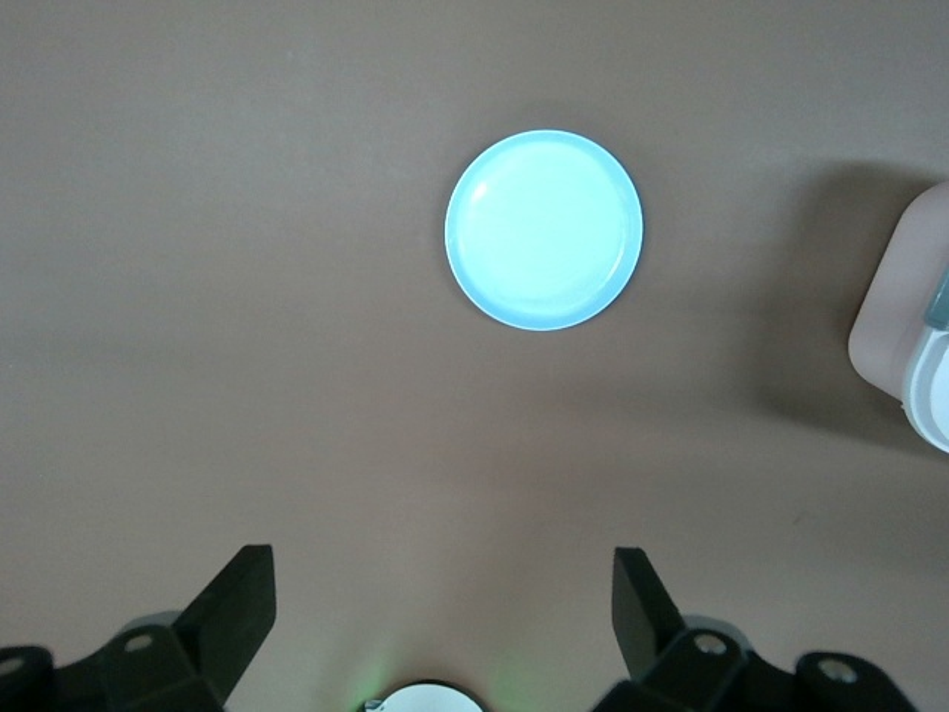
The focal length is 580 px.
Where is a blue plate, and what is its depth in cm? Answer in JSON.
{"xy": [544, 211], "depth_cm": 54.9}
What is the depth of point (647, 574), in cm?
13.4
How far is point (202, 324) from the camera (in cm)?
60.8
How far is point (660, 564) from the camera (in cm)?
64.1
